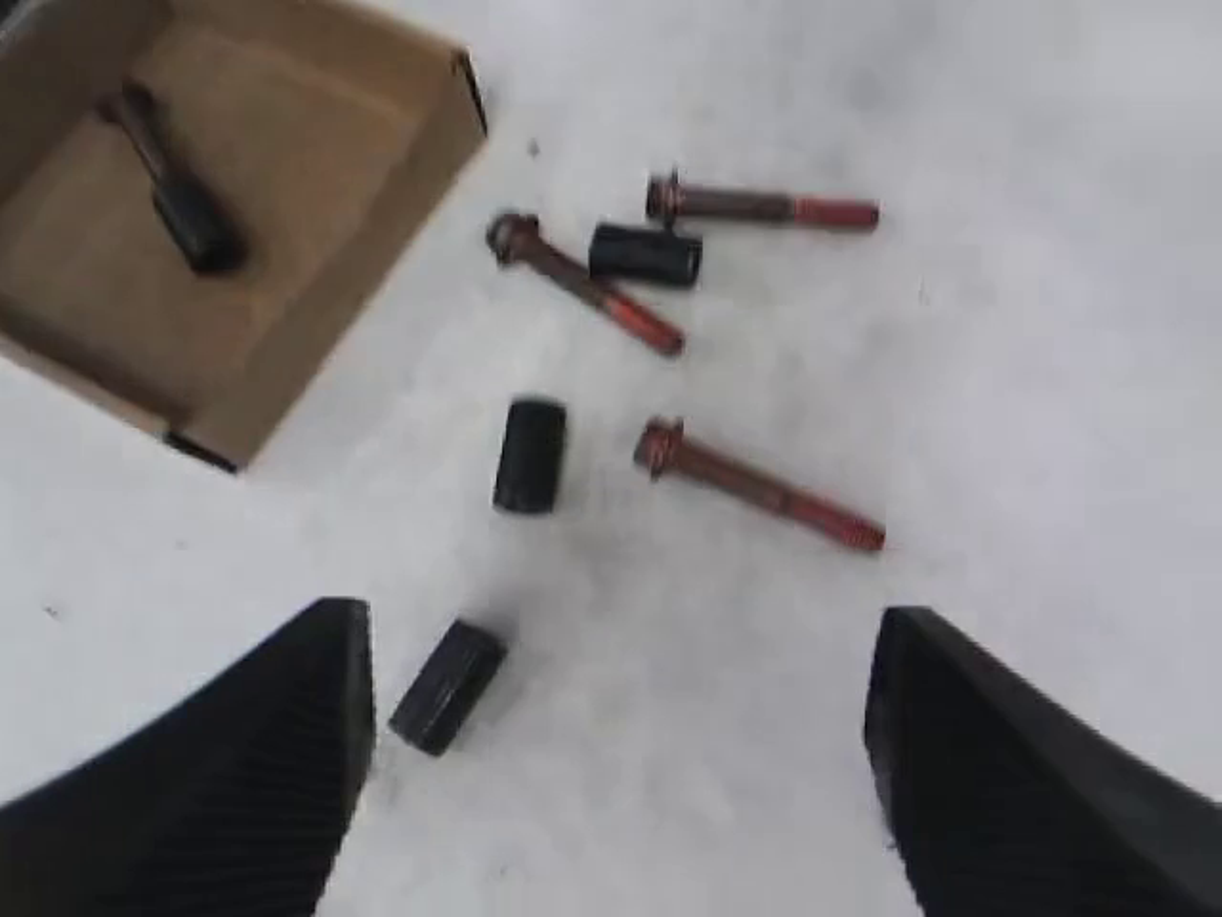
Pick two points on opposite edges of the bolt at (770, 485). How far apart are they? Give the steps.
Real span ≈ 7.3 cm
Endpoints: (640, 440), (882, 525)
Span in pixels = √((882 − 640)² + (525 − 440)²) = 256 px
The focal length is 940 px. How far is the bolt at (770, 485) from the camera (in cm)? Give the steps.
Depth = focal length × real span ÷ span in pixels = 940 × 7.3 ÷ 256 = 26.8 cm
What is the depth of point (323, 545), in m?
0.29
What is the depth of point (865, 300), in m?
0.29
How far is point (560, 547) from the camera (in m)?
0.28
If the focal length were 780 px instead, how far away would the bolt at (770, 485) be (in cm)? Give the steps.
Depth = focal length × real span ÷ span in pixels = 780 × 7.3 ÷ 256 = 22.2 cm
